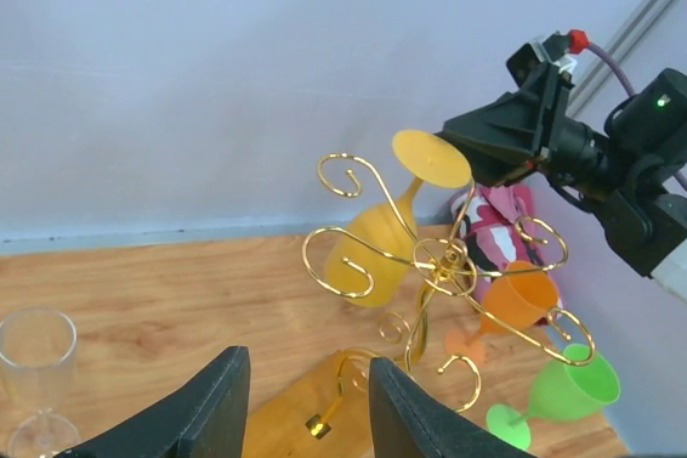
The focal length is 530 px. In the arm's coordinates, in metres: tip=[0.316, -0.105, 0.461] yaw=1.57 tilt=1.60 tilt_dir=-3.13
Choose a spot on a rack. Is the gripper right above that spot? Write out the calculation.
Rack: pixel (439, 263)
Spot straight below the gripper: below the picture
Error right in the picture ≈ 0.146 m
Error up in the picture ≈ 0.207 m
Picture right, in the arm's axes = (cos(yaw), sin(yaw)) = (cos(1.57), sin(1.57)) = (0.001, 1.000)
Picture up, in the arm's axes = (-sin(yaw), cos(yaw)) = (-1.000, 0.001)
Move = error right · picture right + error up · picture up = 0.146 · (0.001, 1.000) + 0.207 · (-1.000, 0.001) = (-0.207, 0.146) m
Target = tip + move = (0.316, -0.105) + (-0.207, 0.146) = (0.109, 0.041) m
Distance to move = √((-0.207)² + 0.146²) = 0.253 m
Lined up (within 0.02 m)? 0.253 ≥ 0.02, so no
